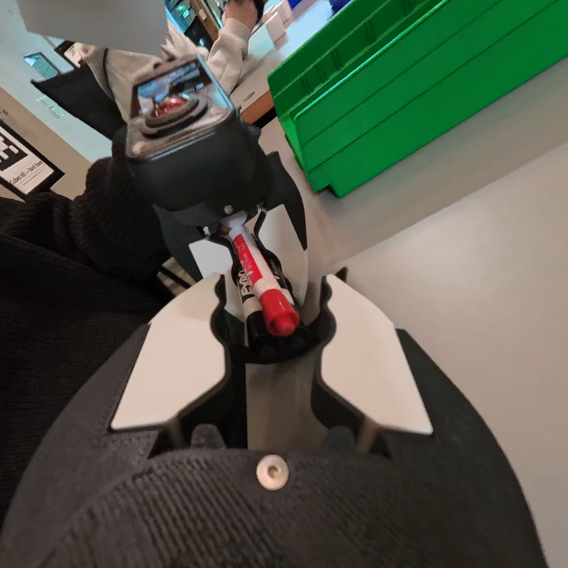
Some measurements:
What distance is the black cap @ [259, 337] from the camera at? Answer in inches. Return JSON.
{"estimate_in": 6}

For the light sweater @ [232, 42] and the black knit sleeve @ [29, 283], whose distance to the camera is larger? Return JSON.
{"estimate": "light sweater"}

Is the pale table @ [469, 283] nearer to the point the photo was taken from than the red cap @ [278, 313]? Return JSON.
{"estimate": false}

